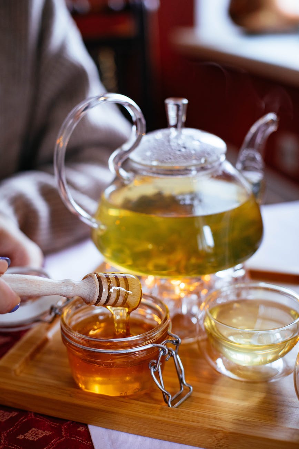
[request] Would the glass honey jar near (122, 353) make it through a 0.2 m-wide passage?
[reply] yes
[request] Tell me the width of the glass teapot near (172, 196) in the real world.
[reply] 0.146 m
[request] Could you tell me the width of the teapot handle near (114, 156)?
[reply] 0.069 m
